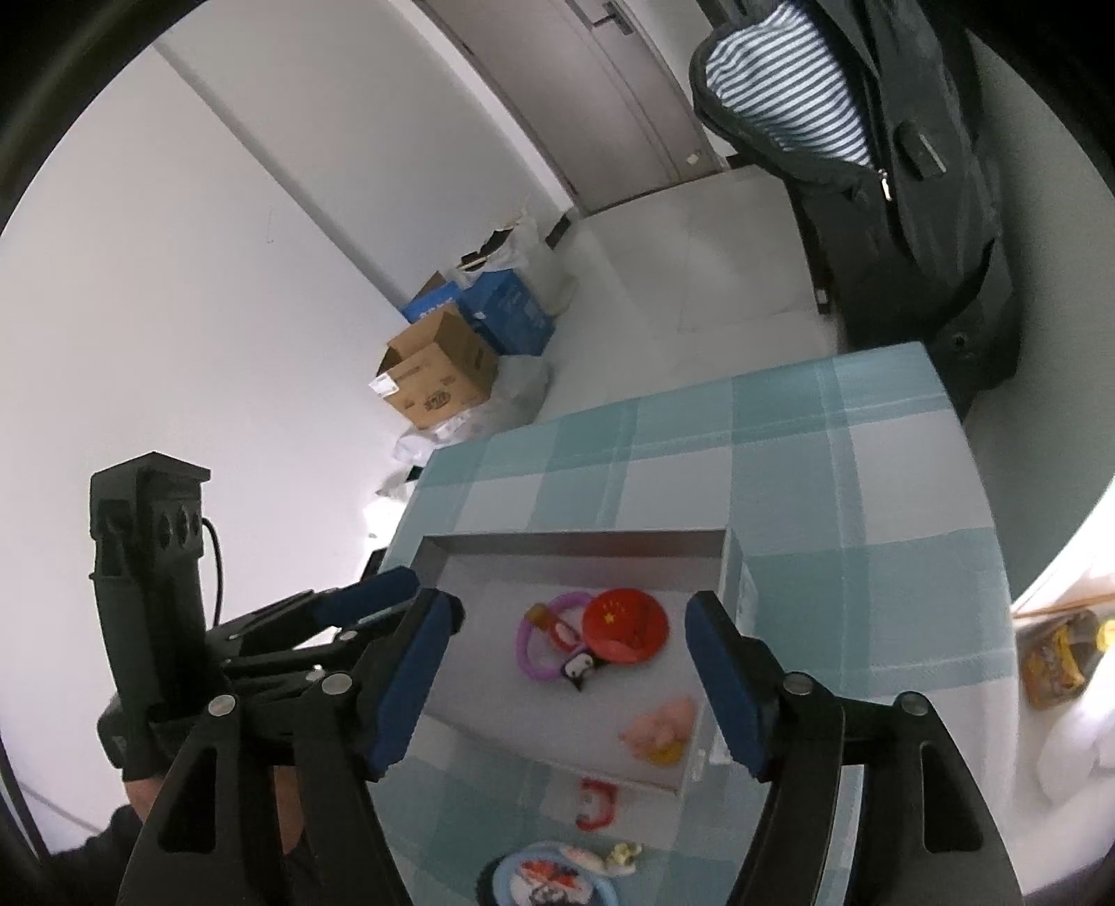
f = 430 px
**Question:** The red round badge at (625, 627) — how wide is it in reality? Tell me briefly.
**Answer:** 0.042 meters

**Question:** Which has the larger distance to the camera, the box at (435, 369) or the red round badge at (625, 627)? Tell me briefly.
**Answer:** The box is the farther one.

